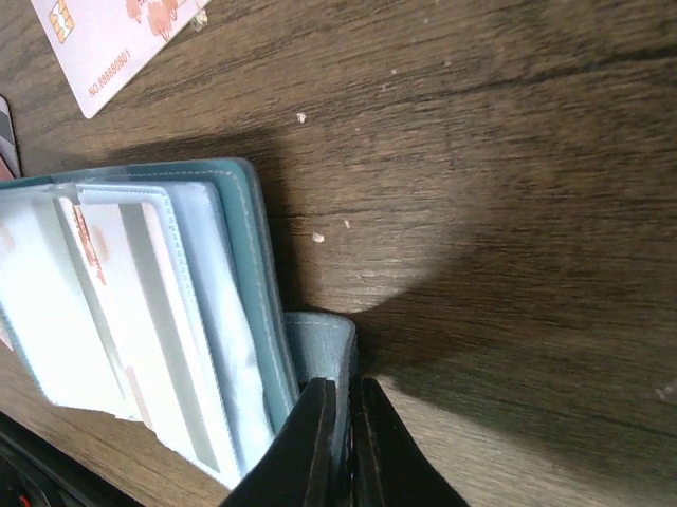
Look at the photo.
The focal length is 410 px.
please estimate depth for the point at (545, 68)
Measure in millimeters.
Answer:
Roughly 61 millimeters.
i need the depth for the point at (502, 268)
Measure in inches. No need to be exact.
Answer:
Estimated at 3 inches.
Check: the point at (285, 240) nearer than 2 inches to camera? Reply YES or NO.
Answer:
NO
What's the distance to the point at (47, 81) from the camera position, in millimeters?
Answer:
I'd estimate 140 millimeters.
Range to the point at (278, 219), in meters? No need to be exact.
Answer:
About 0.10 meters.
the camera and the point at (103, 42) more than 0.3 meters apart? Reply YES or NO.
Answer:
NO
